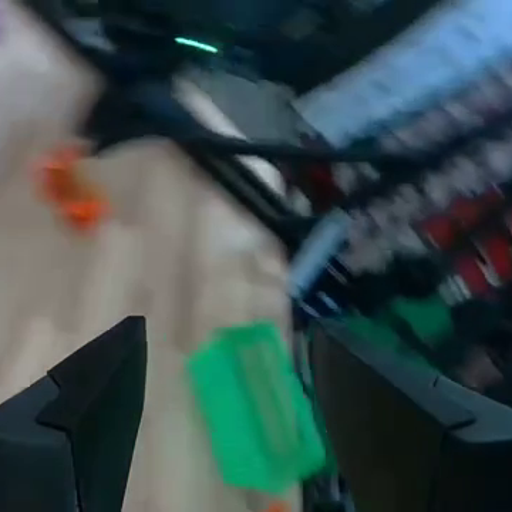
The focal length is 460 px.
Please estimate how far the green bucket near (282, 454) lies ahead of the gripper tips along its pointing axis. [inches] 10.1 inches
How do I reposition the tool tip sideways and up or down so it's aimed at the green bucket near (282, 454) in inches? right by 3.0 inches; down by 10.8 inches
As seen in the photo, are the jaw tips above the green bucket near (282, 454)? yes
